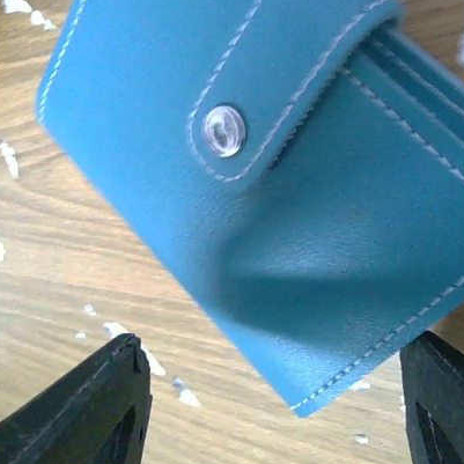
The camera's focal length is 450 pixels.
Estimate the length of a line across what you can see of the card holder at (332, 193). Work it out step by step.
True size: about 7.3 cm
Opposite edges: (144, 242), (401, 13)
Apparent size = sqrt((401 - 144)^2 + (242 - 13)^2) = 344 px
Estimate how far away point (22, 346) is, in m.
0.221
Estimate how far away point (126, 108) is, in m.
0.100
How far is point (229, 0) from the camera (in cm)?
8.2
